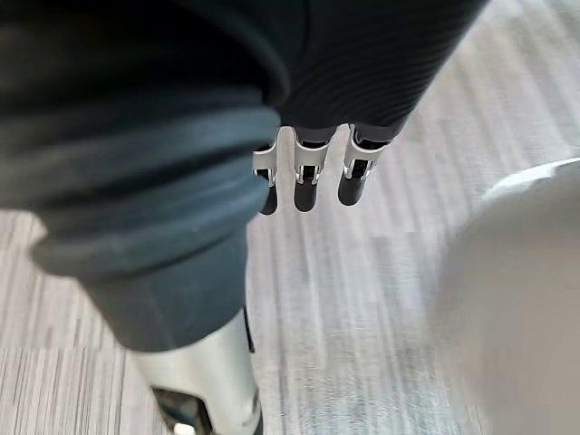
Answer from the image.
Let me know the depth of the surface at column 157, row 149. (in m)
0.045 m
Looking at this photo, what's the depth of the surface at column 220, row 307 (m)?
0.065 m
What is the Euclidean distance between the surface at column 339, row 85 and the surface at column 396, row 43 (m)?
0.015 m
